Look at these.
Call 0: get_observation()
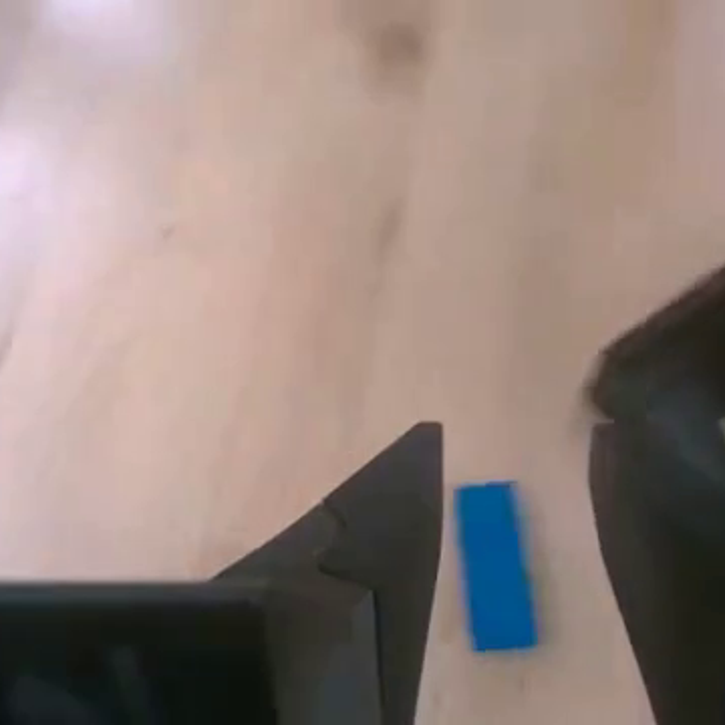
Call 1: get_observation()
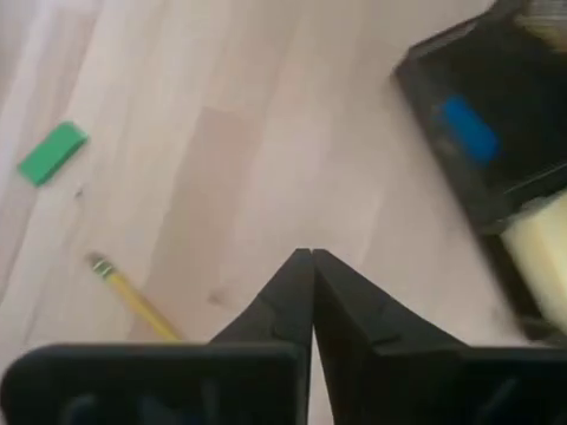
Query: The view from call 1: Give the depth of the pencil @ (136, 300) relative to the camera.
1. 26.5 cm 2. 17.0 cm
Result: 1
